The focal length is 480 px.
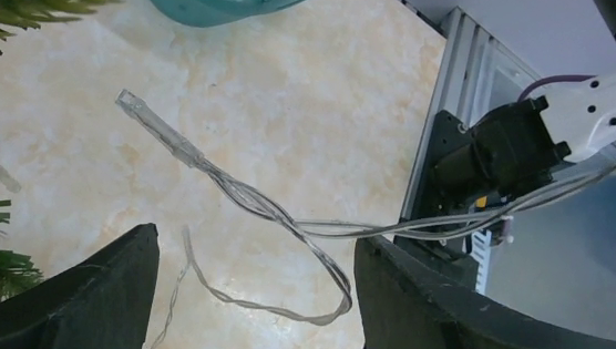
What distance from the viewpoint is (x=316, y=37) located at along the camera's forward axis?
575mm

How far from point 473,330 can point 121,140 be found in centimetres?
37.6

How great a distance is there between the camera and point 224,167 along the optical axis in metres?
0.443

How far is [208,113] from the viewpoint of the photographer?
17.93 inches

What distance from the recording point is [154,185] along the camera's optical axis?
39.9 centimetres

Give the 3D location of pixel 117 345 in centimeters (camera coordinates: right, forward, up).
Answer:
(-4.4, 10.5, -3.9)

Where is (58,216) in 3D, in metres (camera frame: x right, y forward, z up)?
(-0.192, 0.348, -0.032)

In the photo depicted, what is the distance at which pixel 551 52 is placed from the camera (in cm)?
78.1

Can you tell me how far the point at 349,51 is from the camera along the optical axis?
0.596 meters

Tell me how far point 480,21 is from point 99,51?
58.8 cm

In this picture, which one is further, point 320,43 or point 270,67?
point 320,43

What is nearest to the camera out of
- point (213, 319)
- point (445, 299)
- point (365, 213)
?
point (445, 299)

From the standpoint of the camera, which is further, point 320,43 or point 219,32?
point 320,43

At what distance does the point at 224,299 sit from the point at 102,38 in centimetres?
26.1

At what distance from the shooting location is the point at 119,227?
371mm

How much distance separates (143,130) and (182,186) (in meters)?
0.061

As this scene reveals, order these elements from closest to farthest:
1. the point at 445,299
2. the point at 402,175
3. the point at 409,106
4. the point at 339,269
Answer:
1. the point at 445,299
2. the point at 339,269
3. the point at 402,175
4. the point at 409,106

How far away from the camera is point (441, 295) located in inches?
3.73

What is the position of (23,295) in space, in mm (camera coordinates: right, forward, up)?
(-55, 86, -23)

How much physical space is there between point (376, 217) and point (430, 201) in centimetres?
7.7

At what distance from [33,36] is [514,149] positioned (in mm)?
450

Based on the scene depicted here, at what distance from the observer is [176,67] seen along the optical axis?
0.454m

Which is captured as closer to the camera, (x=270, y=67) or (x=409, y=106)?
(x=270, y=67)
